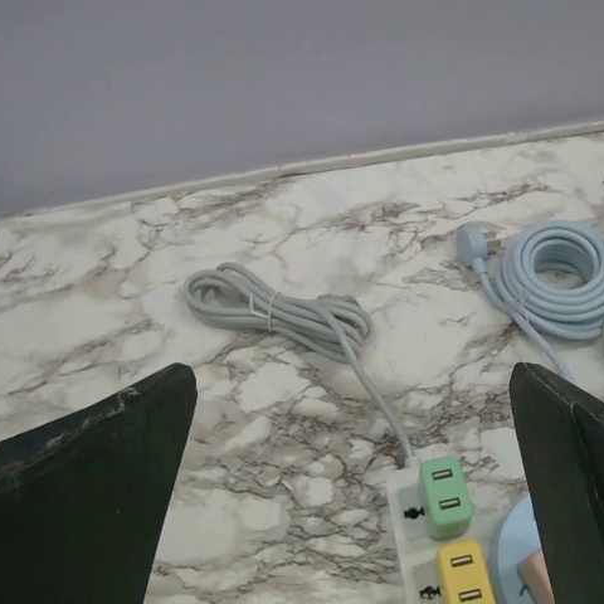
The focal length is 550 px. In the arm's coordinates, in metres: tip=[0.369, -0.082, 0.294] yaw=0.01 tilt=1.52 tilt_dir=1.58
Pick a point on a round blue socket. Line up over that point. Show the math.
Round blue socket: at (515, 546)
Spot straight below the gripper: (370, 580)
Gap right in the image ~ 0.095 m
Gap up in the image ~ 0.013 m
Image right, in the arm's axes = (cos(yaw), sin(yaw)) = (cos(0.01), sin(0.01)) = (1.000, 0.010)
Image up, in the arm's axes = (-sin(yaw), cos(yaw)) = (-0.010, 1.000)
Move = gap right * image right + gap up * image up = 0.095 * (1.000, 0.010) + 0.013 * (-0.010, 1.000) = (0.095, 0.014) m
New position = tip + move = (0.369, -0.082) + (0.095, 0.014) = (0.464, -0.068) m
Length of the move = sqrt(0.095**2 + 0.014**2) = 0.096 m
Already lined up (within 0.02 m)? 0.096 >= 0.02, so no
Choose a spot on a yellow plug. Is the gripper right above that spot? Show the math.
Yellow plug: at (459, 559)
Spot straight below the gripper: (370, 580)
Gap right in the image ~ 0.052 m
Gap up in the image ~ -0.004 m
Image right, in the arm's axes = (cos(yaw), sin(yaw)) = (cos(0.01), sin(0.01)) = (1.000, 0.010)
Image up, in the arm's axes = (-sin(yaw), cos(yaw)) = (-0.010, 1.000)
Move = gap right * image right + gap up * image up = 0.052 * (1.000, 0.010) + (-0.004) * (-0.010, 1.000) = (0.052, -0.003) m
New position = tip + move = (0.369, -0.082) + (0.052, -0.003) = (0.421, -0.085) m
Length of the move = sqrt(0.052**2 + (-0.003)**2) = 0.052 m
Lined up (within 0.02 m)? 0.052 >= 0.02, so no
